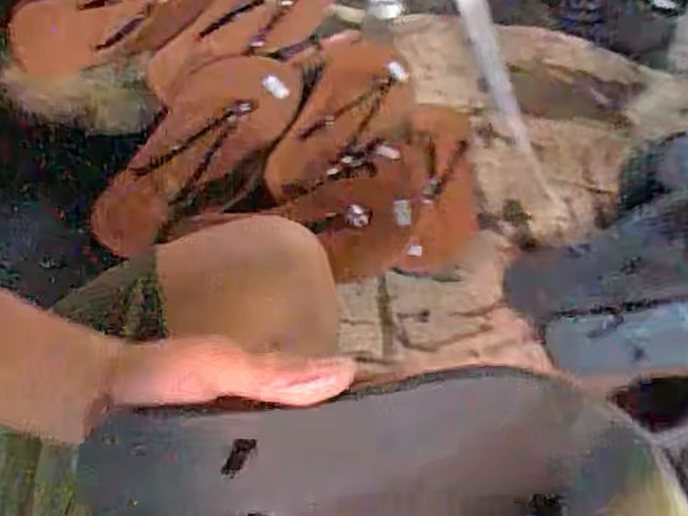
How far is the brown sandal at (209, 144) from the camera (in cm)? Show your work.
Endpoints: (269, 58), (126, 256)
Actual size ~ 24.7 cm
Apparent size = sqrt((269 - 126)**2 + (256 - 58)**2) = 244 px
Focal length ~ 730 px
Depth = focal length * actual size / apparent size = 730 * 24.7 / 244 = 73.9 cm
